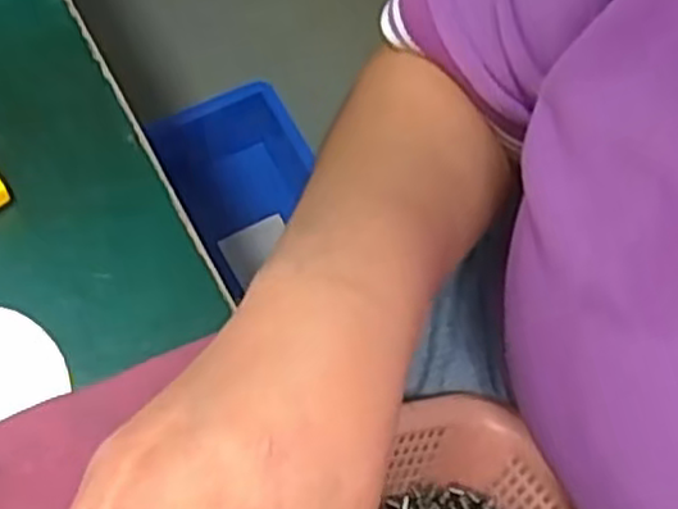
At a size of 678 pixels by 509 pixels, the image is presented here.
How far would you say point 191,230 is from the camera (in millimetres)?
300

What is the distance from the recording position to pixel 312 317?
0.231 metres

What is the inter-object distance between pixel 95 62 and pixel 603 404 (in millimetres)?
213

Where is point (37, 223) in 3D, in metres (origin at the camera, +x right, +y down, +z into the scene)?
(-0.103, -0.011, 0.295)

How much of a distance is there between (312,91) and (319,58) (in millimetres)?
79

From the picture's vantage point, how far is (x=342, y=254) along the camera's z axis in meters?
0.252

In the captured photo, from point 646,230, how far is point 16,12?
0.242 meters

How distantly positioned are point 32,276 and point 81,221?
0.026 meters

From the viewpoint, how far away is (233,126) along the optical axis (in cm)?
113.8

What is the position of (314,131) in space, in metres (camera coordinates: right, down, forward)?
(-0.063, -0.290, 2.150)

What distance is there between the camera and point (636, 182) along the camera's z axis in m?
0.250

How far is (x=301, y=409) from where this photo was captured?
0.211m

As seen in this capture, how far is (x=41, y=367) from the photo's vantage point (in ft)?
0.881

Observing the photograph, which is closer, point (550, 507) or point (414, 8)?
point (414, 8)

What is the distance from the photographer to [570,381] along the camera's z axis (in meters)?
0.273

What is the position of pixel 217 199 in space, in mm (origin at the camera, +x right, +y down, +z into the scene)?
(-156, -69, 1123)

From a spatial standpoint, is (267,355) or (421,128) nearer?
(267,355)

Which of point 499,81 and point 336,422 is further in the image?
point 499,81

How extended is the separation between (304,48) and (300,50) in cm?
1.1

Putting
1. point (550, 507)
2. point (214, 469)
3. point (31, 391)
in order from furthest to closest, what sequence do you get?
point (550, 507)
point (31, 391)
point (214, 469)

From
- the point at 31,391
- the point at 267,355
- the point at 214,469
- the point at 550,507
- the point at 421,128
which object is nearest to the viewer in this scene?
the point at 214,469

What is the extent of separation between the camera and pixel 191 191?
110.1 centimetres

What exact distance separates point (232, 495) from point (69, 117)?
178 mm
